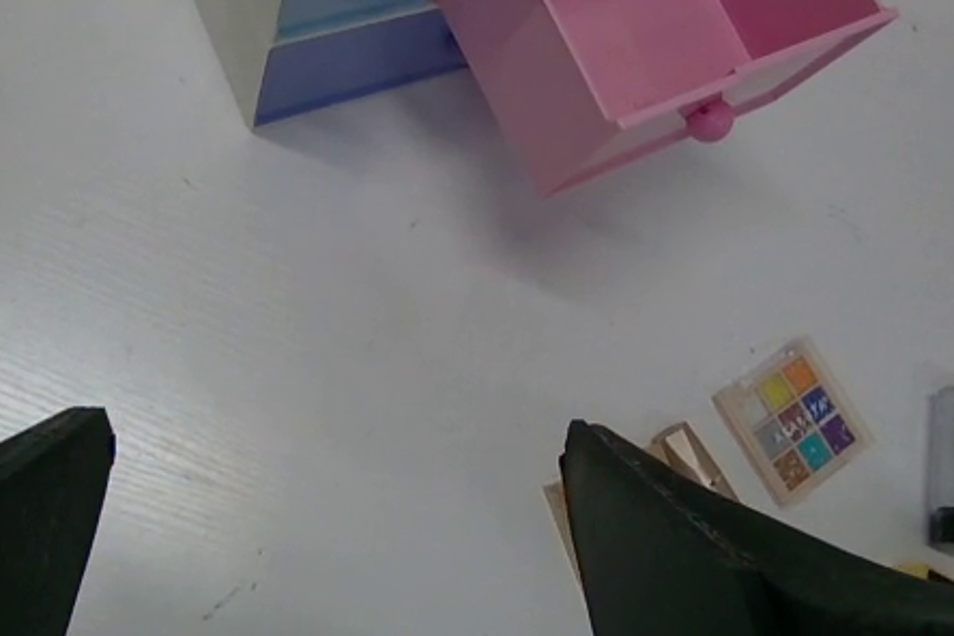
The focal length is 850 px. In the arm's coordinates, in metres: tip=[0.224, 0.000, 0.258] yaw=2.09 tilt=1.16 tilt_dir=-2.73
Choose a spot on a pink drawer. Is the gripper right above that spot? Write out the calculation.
Pink drawer: pixel (634, 1)
Going straight down, the gripper lands at: (220, 517)
Offset right in the picture ≈ 0.174 m
Offset up in the picture ≈ 0.237 m
Picture right, in the arm's axes = (cos(yaw), sin(yaw)) = (cos(2.09), sin(2.09)) = (-0.496, 0.868)
Picture up, in the arm's axes = (-sin(yaw), cos(yaw)) = (-0.868, -0.496)
Move = offset right × picture right + offset up × picture up = 0.174 × (-0.496, 0.868) + 0.237 × (-0.868, -0.496) = (-0.292, 0.033) m
New position = tip + move = (0.224, 0.000) + (-0.292, 0.033) = (-0.068, 0.033) m
Length of the move = √((-0.292)² + 0.033²) = 0.294 m
Lined up (within 0.02 m)? 0.294 ≥ 0.02, so no
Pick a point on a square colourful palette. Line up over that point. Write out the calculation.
Square colourful palette: pixel (787, 413)
Going straight down, the gripper lands at: (220, 517)
Offset right in the picture ≈ 0.307 m
Offset up in the picture ≈ 0.062 m
Picture right, in the arm's axes = (cos(yaw), sin(yaw)) = (cos(2.09), sin(2.09)) = (-0.496, 0.868)
Picture up, in the arm's axes = (-sin(yaw), cos(yaw)) = (-0.868, -0.496)
Move = offset right × picture right + offset up × picture up = 0.307 × (-0.496, 0.868) + 0.062 × (-0.868, -0.496) = (-0.206, 0.236) m
New position = tip + move = (0.224, 0.000) + (-0.206, 0.236) = (0.018, 0.236) m
Length of the move = √((-0.206)² + 0.236²) = 0.313 m
Lined up before moving (within 0.02 m)? 0.313 ≥ 0.02, so no
